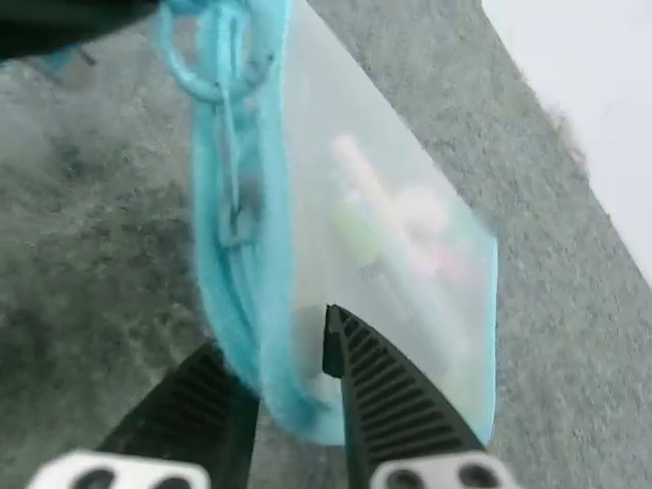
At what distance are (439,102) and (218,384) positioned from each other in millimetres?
292

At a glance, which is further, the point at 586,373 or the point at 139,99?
the point at 586,373

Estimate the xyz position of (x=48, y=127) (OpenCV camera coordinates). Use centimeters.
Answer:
(-12.3, -5.0, 19.7)

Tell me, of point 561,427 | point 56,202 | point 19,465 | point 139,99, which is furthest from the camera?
point 561,427

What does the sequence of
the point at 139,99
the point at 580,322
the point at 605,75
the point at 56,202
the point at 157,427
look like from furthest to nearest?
the point at 605,75 → the point at 580,322 → the point at 139,99 → the point at 56,202 → the point at 157,427

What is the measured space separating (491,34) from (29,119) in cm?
35.0

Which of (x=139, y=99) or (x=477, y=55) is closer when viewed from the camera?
(x=139, y=99)

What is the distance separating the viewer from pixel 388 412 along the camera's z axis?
0.308 feet

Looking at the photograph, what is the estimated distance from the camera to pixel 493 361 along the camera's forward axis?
268mm

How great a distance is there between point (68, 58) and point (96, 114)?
3.0 cm

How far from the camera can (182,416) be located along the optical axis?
0.088 m

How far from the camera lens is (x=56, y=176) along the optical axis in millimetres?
192

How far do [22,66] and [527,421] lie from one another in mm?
311

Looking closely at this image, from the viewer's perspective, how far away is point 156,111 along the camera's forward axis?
22.2 cm

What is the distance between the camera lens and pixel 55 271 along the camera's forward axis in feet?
0.592

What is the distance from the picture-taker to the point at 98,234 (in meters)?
0.192

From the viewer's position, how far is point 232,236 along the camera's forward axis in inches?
4.71

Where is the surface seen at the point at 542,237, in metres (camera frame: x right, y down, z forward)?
(0.149, -0.005, 0.332)

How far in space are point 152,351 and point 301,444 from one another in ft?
0.244

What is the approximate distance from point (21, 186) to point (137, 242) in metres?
0.048

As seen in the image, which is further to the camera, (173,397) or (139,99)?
(139,99)

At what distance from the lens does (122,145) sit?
209 mm

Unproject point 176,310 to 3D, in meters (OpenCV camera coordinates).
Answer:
(-0.067, 0.028, 0.196)
